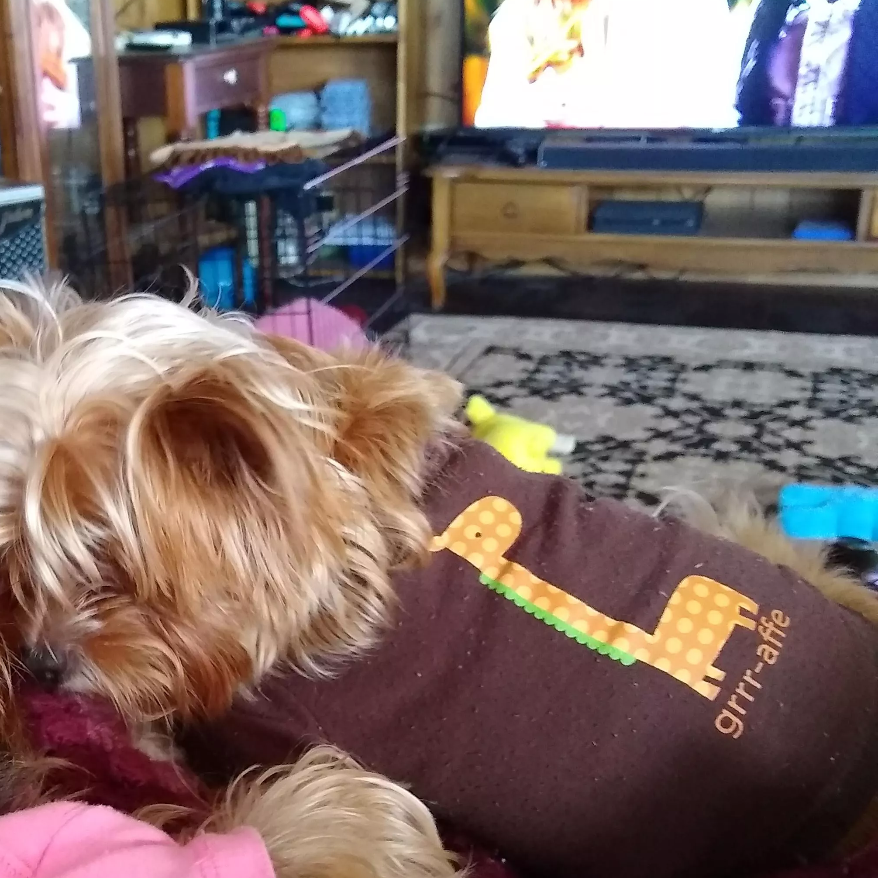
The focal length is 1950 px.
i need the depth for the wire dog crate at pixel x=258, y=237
~125.7 in
